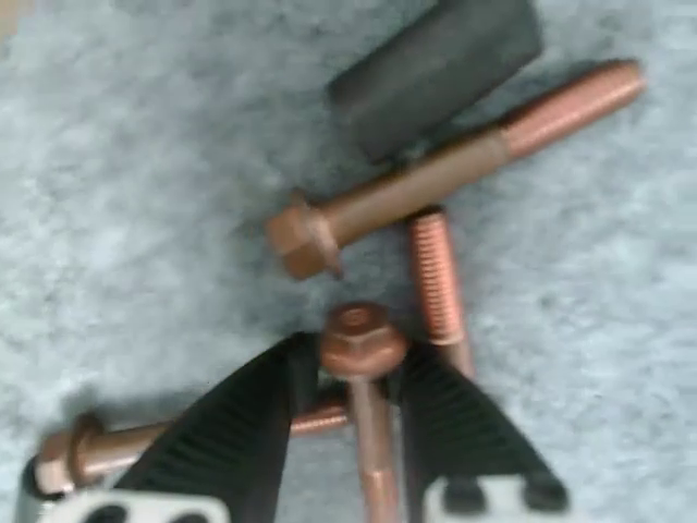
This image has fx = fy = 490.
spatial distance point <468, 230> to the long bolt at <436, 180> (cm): 2.0
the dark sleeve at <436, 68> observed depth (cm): 8.1
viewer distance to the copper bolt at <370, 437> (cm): 11.8
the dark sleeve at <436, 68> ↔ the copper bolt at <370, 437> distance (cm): 8.3
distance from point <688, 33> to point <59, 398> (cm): 16.3
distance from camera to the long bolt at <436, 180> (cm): 9.4
